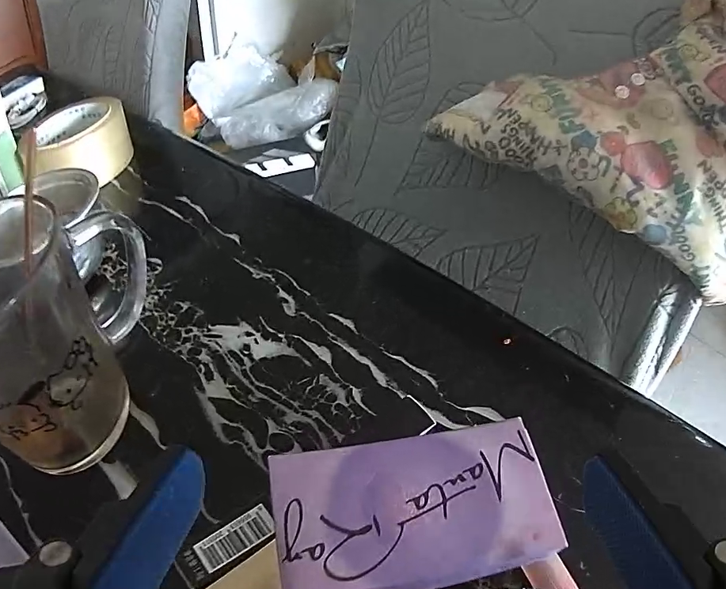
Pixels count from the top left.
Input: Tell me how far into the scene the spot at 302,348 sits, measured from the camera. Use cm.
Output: Roughly 24.9 cm.
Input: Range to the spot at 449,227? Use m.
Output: Roughly 0.437 m.
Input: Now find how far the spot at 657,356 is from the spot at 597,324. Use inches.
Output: Roughly 2.4 in.
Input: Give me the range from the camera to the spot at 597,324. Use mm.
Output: Roughly 372 mm.
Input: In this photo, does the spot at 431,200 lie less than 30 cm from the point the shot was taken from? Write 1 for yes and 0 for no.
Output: 0
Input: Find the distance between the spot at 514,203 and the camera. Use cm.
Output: Roughly 39.8 cm.
